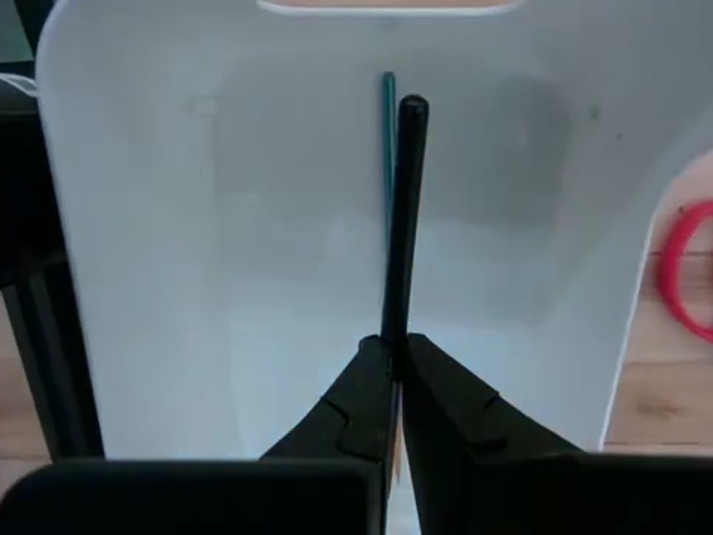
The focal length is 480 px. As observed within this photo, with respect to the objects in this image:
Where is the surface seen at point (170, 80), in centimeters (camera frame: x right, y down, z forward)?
(-6.5, -6.5, 16.6)

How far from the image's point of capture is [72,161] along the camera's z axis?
111 millimetres

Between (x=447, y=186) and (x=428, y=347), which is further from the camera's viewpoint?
(x=447, y=186)

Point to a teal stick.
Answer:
(388,124)

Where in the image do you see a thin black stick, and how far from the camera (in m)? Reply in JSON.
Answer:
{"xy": [407, 223], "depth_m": 0.095}

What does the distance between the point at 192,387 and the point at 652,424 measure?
197mm

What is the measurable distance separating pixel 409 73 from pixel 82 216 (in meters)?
0.111

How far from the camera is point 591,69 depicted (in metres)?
0.160

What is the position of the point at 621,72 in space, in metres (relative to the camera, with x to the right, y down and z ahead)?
(0.087, -0.064, 0.159)

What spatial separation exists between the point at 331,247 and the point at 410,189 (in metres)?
0.095

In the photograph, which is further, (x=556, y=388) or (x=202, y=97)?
(x=556, y=388)

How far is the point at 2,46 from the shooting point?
0.168m

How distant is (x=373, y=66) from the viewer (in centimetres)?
16.3

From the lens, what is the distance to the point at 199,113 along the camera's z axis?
0.171 metres

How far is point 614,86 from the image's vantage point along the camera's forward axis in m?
0.161

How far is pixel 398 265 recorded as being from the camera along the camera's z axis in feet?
0.322

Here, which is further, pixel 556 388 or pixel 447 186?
pixel 556 388

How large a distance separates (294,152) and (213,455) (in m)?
0.139

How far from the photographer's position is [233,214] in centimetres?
18.4
